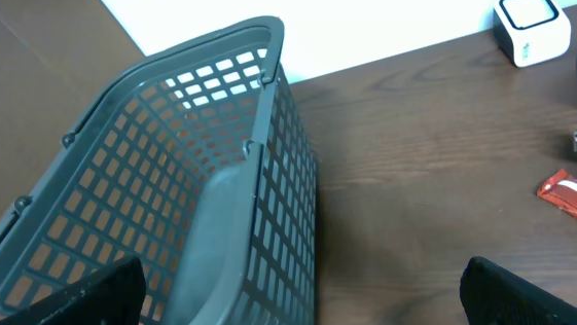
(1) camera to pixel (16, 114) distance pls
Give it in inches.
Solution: 20.3 in
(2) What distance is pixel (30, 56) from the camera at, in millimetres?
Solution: 553 mm
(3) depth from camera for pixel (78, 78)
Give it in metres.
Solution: 0.627 m
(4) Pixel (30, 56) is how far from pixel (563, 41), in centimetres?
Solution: 88.3 cm
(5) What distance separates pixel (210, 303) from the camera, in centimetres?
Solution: 20.1 cm
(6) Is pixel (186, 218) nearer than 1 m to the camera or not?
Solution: yes
